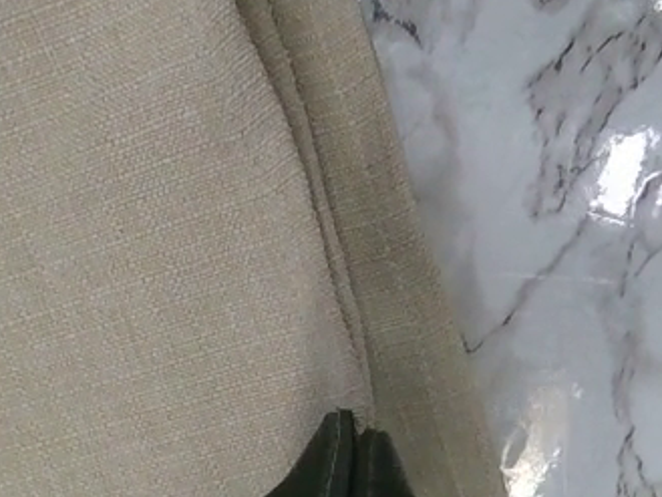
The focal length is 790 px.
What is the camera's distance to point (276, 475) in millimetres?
167

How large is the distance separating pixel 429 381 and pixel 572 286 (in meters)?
0.036

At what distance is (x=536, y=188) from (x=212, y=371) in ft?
0.255

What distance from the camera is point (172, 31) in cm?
16.1

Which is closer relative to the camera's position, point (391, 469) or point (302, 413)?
point (391, 469)

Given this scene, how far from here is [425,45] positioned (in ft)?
0.533

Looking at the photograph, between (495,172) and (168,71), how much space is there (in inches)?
2.68

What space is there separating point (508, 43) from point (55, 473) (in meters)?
0.131

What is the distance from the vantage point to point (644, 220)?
0.529 ft

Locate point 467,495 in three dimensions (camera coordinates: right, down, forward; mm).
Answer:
(30, 54, 166)

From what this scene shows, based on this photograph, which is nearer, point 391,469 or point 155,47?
point 391,469

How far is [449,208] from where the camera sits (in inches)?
6.46

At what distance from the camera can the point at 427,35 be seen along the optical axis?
16.2 centimetres

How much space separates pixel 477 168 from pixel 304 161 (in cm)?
3.5

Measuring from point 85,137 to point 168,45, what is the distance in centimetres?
2.5

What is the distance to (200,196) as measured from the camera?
0.164 metres

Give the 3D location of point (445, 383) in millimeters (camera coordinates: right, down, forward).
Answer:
(25, 29, 165)

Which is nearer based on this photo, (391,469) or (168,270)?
(391,469)

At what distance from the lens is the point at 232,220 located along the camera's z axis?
0.538 feet

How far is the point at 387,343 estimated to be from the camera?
0.166m

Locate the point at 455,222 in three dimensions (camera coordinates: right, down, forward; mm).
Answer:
(26, -5, 164)
